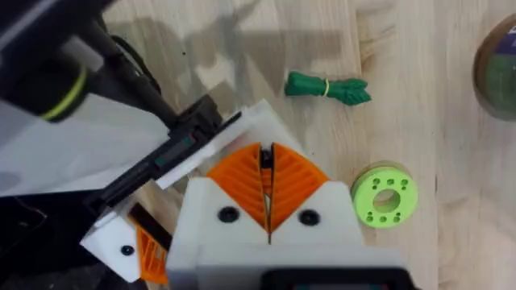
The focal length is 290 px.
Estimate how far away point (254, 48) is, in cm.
35.2
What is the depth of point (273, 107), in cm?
37.5
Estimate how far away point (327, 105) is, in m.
0.38
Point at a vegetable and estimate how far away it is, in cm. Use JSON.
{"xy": [328, 87], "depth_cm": 34.4}
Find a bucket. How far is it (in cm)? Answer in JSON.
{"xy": [499, 72], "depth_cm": 32.6}
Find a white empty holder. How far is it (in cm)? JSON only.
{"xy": [241, 128], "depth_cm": 18.4}
